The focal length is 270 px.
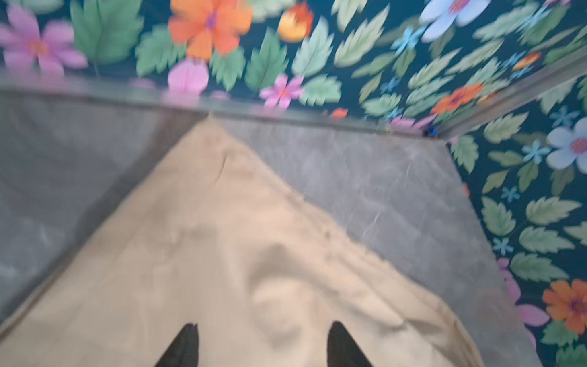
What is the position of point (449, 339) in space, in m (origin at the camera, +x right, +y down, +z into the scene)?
(0.205, 0.193, 0.380)

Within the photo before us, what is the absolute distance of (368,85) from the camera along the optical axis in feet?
1.324

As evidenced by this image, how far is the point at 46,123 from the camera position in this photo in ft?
0.605

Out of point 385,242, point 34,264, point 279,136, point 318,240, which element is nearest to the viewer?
point 34,264

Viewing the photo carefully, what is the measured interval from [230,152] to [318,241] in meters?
0.133

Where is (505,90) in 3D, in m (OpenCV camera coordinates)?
(0.407, -0.169, 0.571)

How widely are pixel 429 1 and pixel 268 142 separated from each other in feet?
0.717

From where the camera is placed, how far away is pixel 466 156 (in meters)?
0.652

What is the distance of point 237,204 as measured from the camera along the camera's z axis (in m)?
0.259

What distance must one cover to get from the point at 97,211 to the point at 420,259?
0.407 meters

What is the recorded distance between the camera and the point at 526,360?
0.494 metres

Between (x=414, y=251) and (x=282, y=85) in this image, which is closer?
(x=282, y=85)

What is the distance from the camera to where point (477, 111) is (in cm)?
60.7

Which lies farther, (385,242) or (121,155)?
(385,242)

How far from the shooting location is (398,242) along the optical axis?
0.395 m

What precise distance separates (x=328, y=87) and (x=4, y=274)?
36.5cm

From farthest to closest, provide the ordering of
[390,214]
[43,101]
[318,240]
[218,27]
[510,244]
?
[510,244]
[390,214]
[318,240]
[218,27]
[43,101]

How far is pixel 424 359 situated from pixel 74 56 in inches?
17.31

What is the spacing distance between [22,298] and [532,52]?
0.681 metres

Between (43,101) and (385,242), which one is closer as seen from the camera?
(43,101)

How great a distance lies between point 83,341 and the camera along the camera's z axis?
15.7 centimetres

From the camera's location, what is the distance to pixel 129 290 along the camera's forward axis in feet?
0.596

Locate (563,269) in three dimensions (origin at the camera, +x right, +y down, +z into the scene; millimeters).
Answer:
(491, 147, 551)
